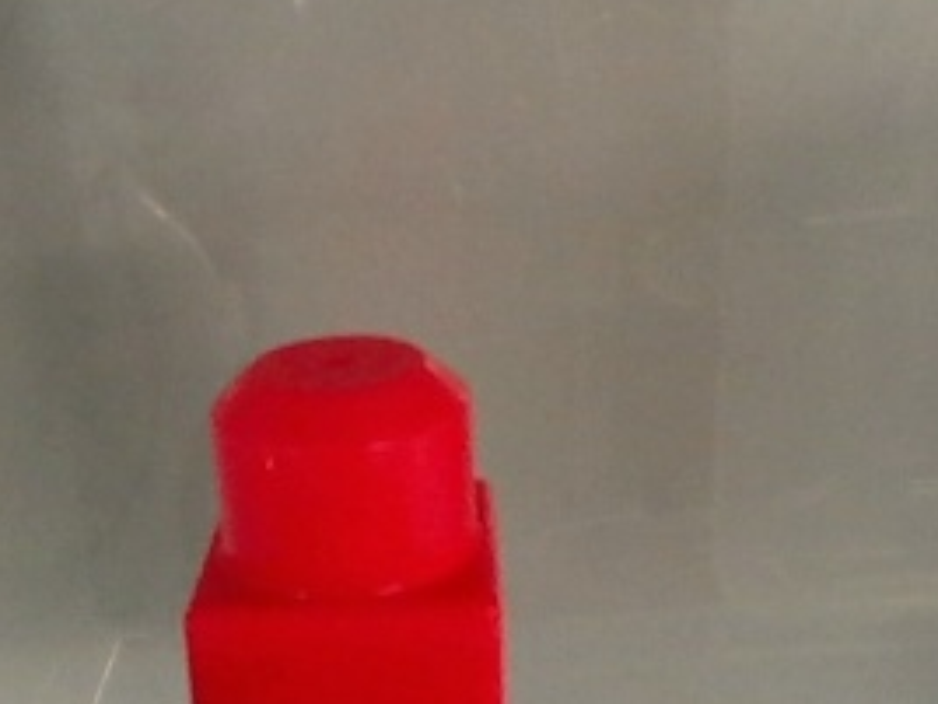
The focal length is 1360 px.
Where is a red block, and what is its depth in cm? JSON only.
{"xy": [344, 674], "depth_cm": 13.4}
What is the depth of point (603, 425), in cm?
22.4
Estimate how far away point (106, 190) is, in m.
0.21
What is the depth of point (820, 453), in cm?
22.7
